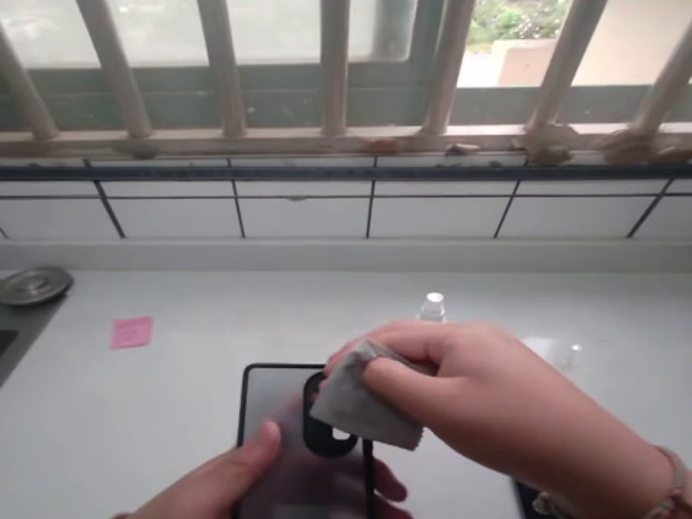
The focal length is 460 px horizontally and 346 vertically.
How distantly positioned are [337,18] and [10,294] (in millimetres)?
526

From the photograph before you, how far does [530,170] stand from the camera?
49.2 cm

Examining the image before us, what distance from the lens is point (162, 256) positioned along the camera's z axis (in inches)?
22.11

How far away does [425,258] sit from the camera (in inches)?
22.47

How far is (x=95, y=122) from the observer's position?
44.6cm

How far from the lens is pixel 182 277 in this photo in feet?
1.882

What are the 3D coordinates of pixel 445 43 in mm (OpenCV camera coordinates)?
(83, -246, 402)

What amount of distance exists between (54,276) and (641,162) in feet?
2.211

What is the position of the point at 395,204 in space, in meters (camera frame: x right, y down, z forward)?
(0.054, -0.083, 0.528)

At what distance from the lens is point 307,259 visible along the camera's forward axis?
1.866ft

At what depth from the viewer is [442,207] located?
536mm

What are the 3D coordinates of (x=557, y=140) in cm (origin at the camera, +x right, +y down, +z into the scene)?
(20.1, -15.3, 46.7)

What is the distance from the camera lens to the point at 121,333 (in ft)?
1.578

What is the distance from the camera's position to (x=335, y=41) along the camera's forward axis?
15.40 inches
